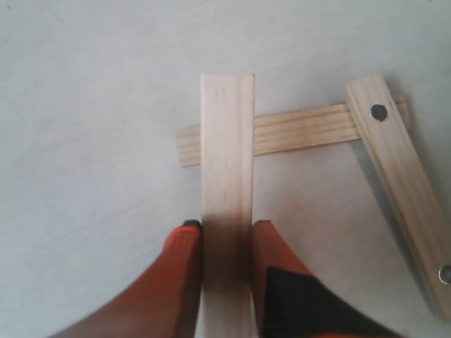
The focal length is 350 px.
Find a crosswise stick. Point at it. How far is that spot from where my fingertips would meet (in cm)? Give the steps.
Where the fingertips would meet: at (229, 245), depth ≈ 12.0 cm
Crosswise stick: at (227, 94), depth ≈ 10.5 cm
Ahead = object depth - fingertip depth = 10.5 - 12.0 = -1.5 cm
Right of the fingertips ≈ -0.1 cm
Down from the fingertips ≈ -5.0 cm
Distance = √(ahead² + right² + down²) = √((-1.5)² + (-0.1)² + (-5.0)²) = 5.2 cm
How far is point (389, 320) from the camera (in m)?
0.150
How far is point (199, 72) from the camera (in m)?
0.175
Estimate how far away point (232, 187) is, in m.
0.107
